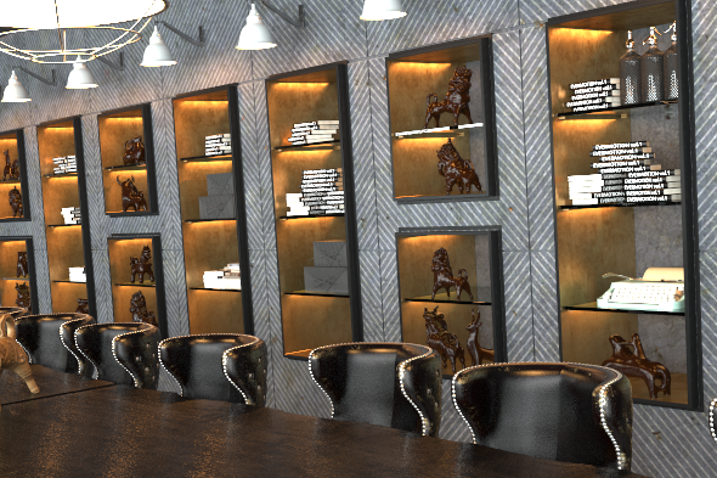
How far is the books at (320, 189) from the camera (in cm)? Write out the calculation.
Edges: (301, 188), (343, 190)
Real size ≈ 26.6 cm
Apparent size = √((343 − 301)² + (190 − 188)²) = 42 px
Focal length ≈ 1080 px
Distance from the camera = focal length × real size ÷ apparent size = 1080 × 26.6 ÷ 42 = 684.0 cm
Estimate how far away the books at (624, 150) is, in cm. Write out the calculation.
Edges: (591, 148), (651, 149)
Real size ≈ 28.5 cm
Apparent size = √((651 − 591)² + (149 − 148)²) = 60 px
Distance from the camera = focal length × real size ÷ apparent size = 1080 × 28.5 ÷ 60 = 513.0 cm
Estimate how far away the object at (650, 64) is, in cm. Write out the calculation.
Edges: (652, 26), (652, 103)
Real size ≈ 34.8 cm
Apparent size = 103 − 26 = 77 px
Distance from the camera = focal length × real size ÷ apparent size = 1080 × 34.8 ÷ 77 = 488.1 cm
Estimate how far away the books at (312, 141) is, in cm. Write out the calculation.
Edges: (290, 143), (334, 139)
Real size ≈ 28.6 cm
Apparent size = √((334 − 290)² + (143 − 139)²) = 44 px
Distance from the camera = focal length × real size ÷ apparent size = 1080 × 28.6 ÷ 44 = 702.0 cm
